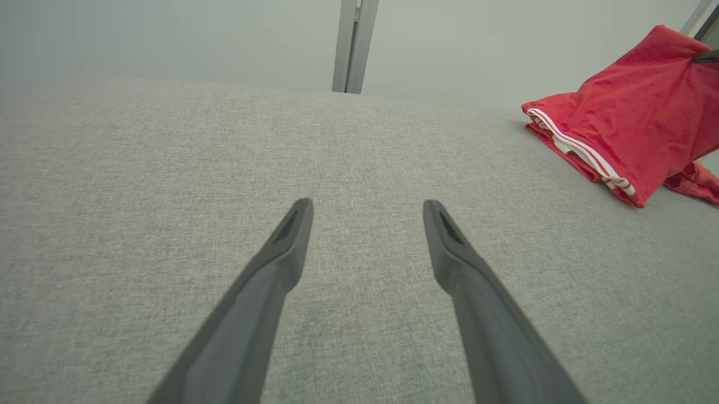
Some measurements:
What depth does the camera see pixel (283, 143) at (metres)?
Somewhere near 0.249 metres.
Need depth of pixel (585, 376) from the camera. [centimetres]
Looks like 14.8 centimetres.
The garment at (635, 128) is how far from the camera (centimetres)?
Maybe 31.0 centimetres.
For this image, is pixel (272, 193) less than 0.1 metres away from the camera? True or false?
False
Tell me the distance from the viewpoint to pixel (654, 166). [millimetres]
I'd say 298 millimetres.
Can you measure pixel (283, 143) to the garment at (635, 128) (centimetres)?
About 40.4 centimetres apart.
